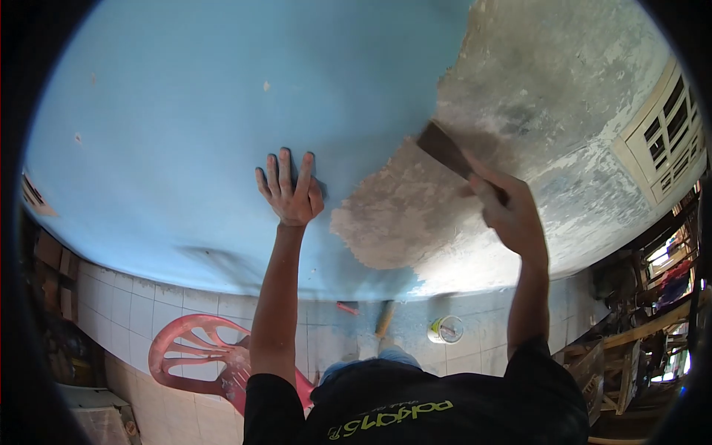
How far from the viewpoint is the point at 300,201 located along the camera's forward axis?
1.140 feet

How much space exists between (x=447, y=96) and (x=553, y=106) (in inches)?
6.69

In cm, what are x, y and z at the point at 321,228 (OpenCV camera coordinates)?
(-10.5, 0.2, 50.6)

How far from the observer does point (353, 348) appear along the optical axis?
123.2 centimetres

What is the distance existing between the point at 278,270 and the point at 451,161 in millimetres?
304

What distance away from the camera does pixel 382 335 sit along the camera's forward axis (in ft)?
4.259

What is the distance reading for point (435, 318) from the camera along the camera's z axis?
141.1cm

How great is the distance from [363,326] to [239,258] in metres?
0.898

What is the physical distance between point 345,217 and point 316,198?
0.377 ft

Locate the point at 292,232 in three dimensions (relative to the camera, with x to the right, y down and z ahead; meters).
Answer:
(-0.132, 0.009, 0.384)

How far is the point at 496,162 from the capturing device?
12.62 inches

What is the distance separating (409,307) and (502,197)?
1310mm

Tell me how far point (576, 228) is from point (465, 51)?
0.851 m

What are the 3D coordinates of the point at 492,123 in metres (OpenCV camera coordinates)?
(0.165, -0.139, 0.249)

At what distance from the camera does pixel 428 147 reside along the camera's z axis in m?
0.275

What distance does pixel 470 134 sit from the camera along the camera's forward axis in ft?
0.886

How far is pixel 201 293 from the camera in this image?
1.220 meters

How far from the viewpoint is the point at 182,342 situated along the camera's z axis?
3.243 feet
